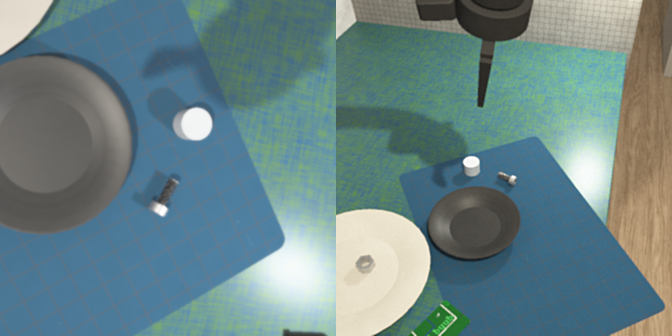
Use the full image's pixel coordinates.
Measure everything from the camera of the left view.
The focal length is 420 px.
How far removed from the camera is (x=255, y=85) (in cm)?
44.6

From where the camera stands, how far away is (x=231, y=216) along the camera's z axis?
1.479 feet

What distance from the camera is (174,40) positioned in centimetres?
41.4

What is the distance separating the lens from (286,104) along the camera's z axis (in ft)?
1.51

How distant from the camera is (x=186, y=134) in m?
0.40

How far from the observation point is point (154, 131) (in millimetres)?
416

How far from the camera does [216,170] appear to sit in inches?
17.36

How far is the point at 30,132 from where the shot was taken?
37.5 centimetres

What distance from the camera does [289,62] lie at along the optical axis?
0.46 m
